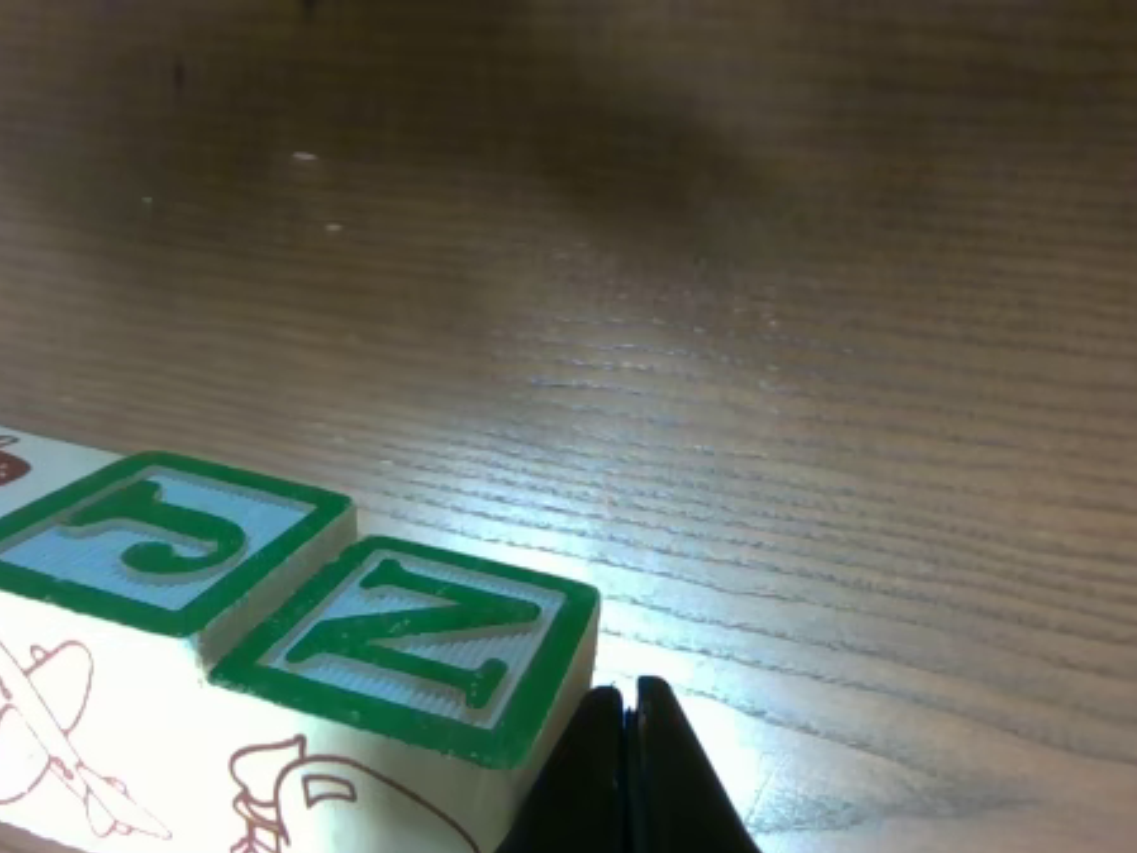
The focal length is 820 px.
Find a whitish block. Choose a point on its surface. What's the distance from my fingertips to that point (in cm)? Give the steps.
Where the fingertips would meet: pixel (603, 753), depth ≈ 9.5 cm
Whitish block: pixel (92, 596), depth ≈ 8.7 cm
Ahead = object depth - fingertip depth = 8.7 - 9.5 = -0.8 cm
Right of the fingertips ≈ -5.5 cm
Down from the fingertips ≈ -1.9 cm
Total distance = √(ahead² + right² + down²) = √((-0.8)² + (-5.5)² + (-1.9)²) = 5.9 cm
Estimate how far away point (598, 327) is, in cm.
18.8
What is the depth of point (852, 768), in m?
0.196
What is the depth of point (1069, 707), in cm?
18.6
